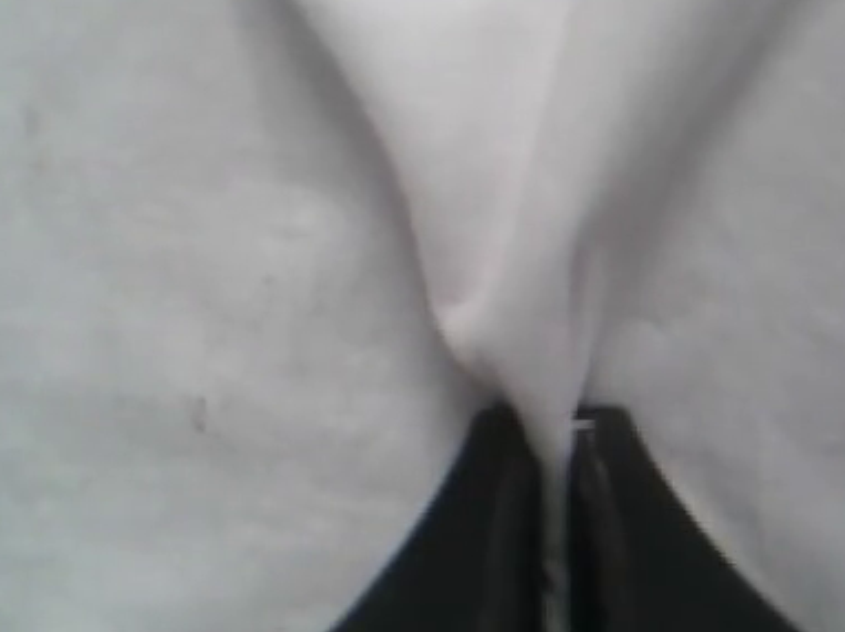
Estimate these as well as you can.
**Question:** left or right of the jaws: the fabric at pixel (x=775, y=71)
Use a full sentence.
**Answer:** To reach the fabric at pixel (x=775, y=71), the hand has to go right.

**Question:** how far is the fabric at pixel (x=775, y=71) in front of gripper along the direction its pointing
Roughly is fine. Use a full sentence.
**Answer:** The gripper's remaining advance to be level with the fabric at pixel (x=775, y=71) is 1 centimetre.

